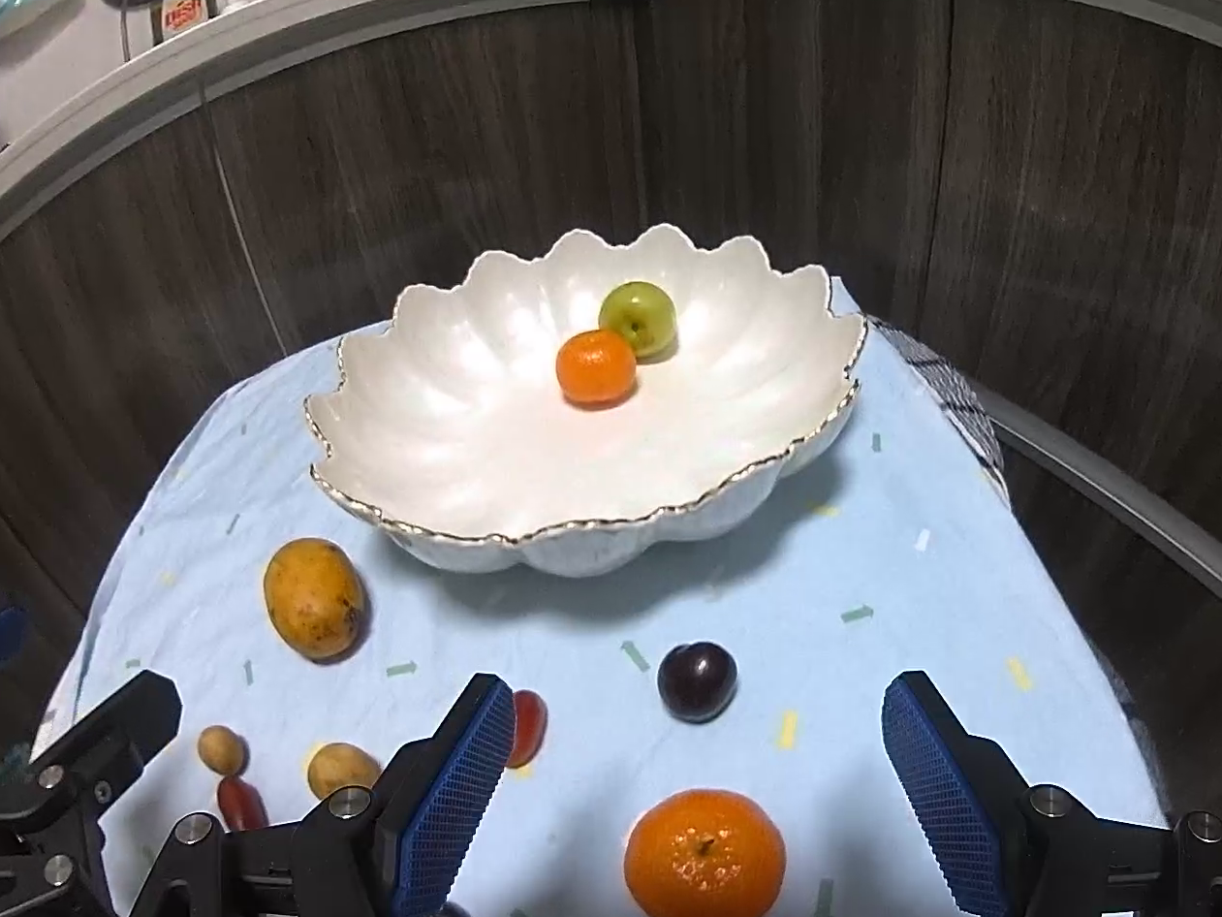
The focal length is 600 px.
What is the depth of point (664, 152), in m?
0.570
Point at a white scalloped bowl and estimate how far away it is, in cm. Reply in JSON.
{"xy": [449, 431], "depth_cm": 32.2}
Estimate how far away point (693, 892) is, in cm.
13.6
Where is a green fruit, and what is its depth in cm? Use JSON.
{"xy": [638, 308], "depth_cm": 33.4}
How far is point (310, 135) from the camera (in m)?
0.364
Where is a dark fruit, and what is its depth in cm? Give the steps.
Position in the image: (697, 676)
Endpoints: (659, 689), (736, 675)
Apparent size = √((736 - 659)² + (689 - 675)²) = 78 px
Real size ≈ 2.7 cm
Depth = focal length · real size / apparent size = 600 · 2.7 / 78 = 20.8 cm
